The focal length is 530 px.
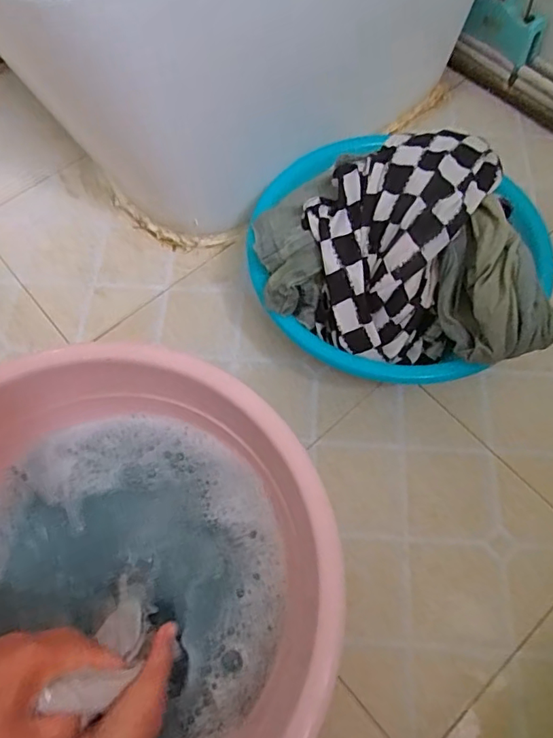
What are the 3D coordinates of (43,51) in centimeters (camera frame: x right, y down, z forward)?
(-22.4, -30.5, 50.7)

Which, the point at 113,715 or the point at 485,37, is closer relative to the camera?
the point at 113,715

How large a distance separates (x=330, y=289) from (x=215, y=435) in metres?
0.195

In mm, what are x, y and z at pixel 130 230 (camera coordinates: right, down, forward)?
(-217, -207, 785)

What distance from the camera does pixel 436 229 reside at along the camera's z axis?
20.40 inches

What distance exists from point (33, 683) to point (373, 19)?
741 millimetres

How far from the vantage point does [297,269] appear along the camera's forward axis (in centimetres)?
56.6

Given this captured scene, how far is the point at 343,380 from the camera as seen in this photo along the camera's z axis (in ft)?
2.219

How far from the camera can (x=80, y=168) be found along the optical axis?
2.738 feet

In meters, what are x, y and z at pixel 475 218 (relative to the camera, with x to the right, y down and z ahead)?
(0.203, -0.154, 0.538)

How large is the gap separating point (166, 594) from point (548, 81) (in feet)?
2.984

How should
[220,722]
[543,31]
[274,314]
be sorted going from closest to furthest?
[220,722] → [274,314] → [543,31]

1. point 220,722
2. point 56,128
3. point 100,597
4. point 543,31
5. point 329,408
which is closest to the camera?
point 220,722

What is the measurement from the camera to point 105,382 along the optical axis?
519mm

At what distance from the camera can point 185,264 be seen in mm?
764

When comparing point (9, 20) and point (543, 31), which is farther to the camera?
point (543, 31)

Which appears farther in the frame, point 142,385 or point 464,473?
point 464,473

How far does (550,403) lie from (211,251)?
49.9 centimetres

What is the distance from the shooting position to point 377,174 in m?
0.550

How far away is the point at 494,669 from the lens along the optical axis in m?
0.531

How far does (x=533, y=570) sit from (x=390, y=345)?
0.961 ft

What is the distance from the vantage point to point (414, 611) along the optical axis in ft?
1.834

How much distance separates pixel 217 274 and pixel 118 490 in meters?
0.347
